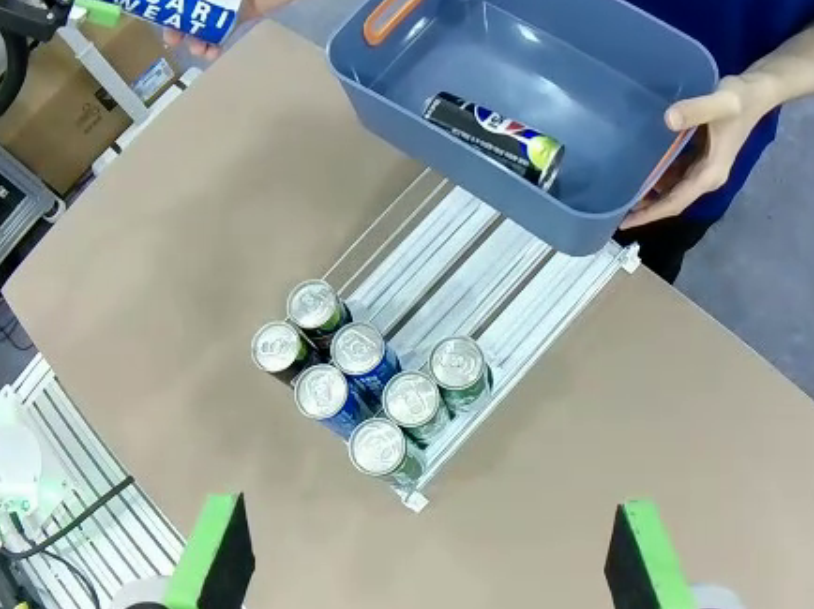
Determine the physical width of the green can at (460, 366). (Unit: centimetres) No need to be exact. Just about 5 cm.
